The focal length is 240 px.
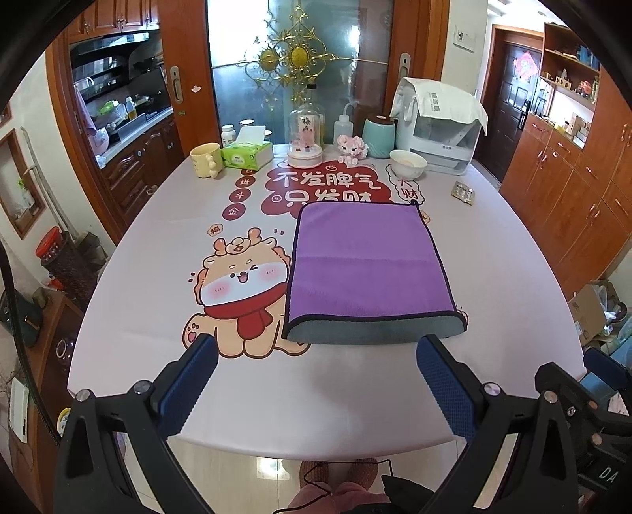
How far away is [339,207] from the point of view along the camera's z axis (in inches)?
21.36

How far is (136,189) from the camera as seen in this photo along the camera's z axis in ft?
4.207

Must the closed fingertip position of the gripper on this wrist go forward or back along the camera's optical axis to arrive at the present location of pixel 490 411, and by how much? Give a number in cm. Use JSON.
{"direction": "back", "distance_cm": 7.8}

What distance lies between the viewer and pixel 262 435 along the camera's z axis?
259 millimetres

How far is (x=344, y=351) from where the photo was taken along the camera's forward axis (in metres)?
0.338

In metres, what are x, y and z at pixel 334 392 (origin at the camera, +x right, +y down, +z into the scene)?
(0.027, 0.169, 0.300)

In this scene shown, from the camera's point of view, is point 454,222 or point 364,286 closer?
point 364,286

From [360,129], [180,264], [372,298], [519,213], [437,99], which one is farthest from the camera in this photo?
[519,213]

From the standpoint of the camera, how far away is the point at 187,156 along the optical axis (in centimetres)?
83.7

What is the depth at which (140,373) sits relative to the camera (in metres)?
0.293

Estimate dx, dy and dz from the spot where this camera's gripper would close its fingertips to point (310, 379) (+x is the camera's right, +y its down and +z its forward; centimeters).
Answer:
(-0.5, 11.9, 18.1)

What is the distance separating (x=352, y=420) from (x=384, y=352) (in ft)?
0.370

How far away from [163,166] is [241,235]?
1.709 metres

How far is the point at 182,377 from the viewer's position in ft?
0.247

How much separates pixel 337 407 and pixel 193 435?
20.8 cm

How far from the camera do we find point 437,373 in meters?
0.088

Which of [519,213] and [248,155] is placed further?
[519,213]

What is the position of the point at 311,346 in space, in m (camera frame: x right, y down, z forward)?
(-0.004, 0.115, 0.343)

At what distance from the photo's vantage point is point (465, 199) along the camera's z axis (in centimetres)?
60.1

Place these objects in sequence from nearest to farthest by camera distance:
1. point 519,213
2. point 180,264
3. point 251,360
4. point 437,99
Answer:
point 251,360, point 180,264, point 437,99, point 519,213

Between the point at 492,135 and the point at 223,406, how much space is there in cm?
376.5

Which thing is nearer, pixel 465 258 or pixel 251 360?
pixel 251 360

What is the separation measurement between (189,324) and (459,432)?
394 mm

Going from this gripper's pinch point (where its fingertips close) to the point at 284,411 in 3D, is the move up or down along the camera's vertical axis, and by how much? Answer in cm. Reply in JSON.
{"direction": "down", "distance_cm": 15.6}

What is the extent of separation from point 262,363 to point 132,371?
0.232m

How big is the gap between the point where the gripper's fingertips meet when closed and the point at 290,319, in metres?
0.240

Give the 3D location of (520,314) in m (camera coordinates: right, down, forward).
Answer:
(0.430, 0.096, 0.363)
